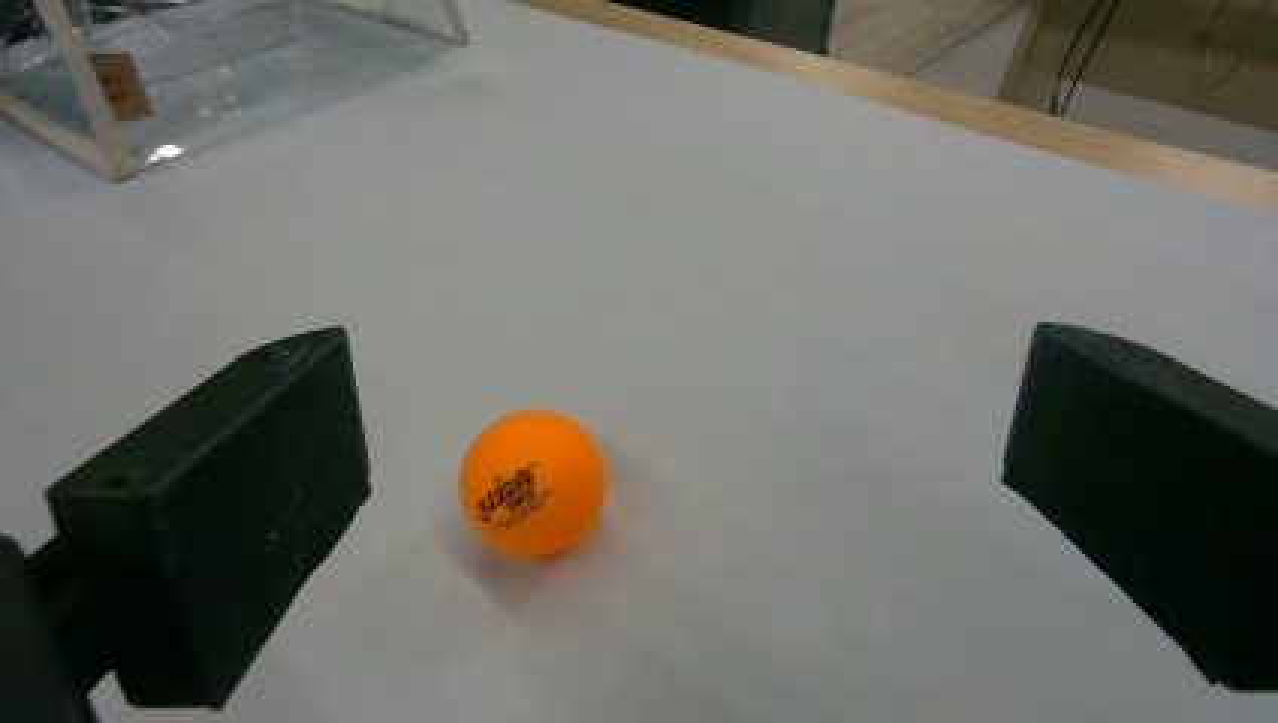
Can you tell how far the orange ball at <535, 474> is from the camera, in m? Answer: Estimated at 0.164 m.
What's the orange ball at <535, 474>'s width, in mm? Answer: 38 mm, roughly.
